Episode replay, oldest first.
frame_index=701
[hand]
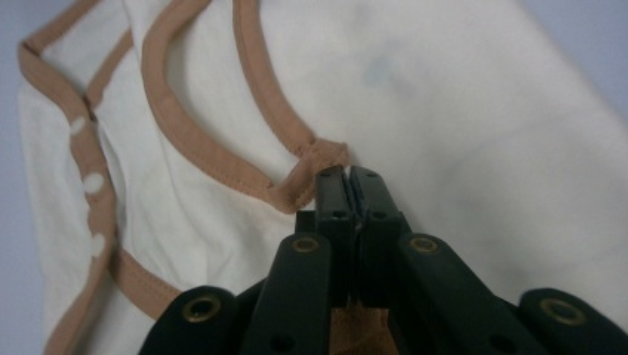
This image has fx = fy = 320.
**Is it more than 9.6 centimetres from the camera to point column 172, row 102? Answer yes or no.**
yes

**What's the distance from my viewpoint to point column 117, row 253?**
12.4 centimetres

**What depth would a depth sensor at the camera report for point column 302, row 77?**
14.2 centimetres

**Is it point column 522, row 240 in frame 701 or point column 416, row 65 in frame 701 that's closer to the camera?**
point column 522, row 240 in frame 701

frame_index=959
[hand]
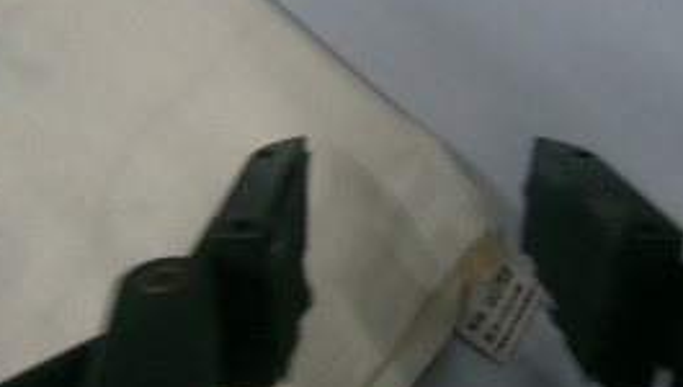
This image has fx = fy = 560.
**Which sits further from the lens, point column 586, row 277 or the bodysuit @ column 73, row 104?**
the bodysuit @ column 73, row 104

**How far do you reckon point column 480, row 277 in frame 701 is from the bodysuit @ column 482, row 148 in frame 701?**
4.8 centimetres

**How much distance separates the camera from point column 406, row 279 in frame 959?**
12.3 centimetres

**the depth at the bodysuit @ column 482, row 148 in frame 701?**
12.3 centimetres

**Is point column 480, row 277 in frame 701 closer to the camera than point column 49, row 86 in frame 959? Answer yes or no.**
yes

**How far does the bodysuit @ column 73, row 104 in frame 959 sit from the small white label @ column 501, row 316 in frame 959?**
11.7 centimetres

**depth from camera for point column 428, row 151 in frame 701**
12.5 centimetres

